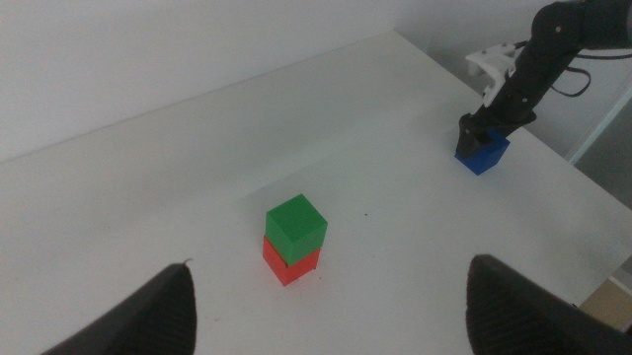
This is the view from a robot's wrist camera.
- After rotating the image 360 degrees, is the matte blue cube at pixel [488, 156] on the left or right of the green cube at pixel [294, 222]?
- right
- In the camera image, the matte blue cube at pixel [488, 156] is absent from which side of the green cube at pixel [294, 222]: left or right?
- left
